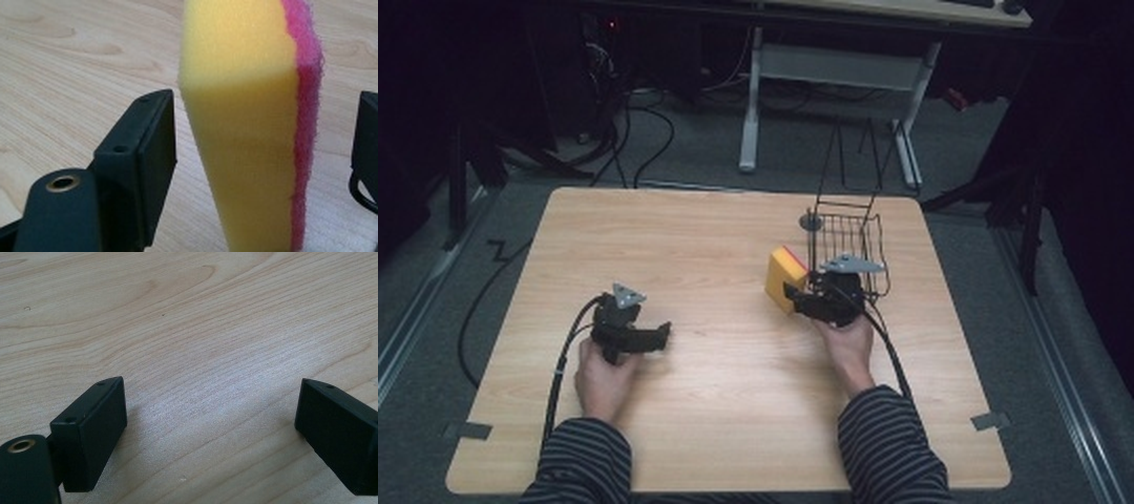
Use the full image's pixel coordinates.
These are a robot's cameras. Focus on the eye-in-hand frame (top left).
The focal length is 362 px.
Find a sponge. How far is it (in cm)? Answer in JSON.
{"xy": [246, 82], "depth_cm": 7.4}
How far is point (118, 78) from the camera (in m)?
0.23
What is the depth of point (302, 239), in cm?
14.6
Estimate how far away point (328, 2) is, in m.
0.26
